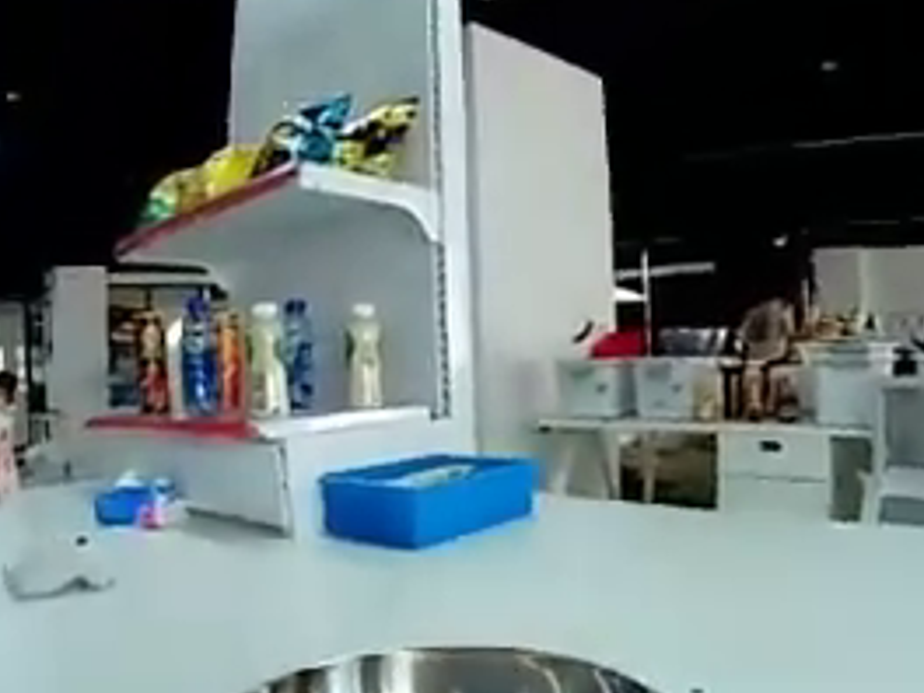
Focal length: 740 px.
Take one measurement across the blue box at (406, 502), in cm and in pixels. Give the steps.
Real size ~ 30.5 cm
Edge pixels: (323, 502), (530, 502)
Size in pixels = 530 - 323 = 207 px
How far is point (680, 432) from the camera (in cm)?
253.0
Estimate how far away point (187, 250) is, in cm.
137.9
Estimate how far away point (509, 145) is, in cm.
302.4
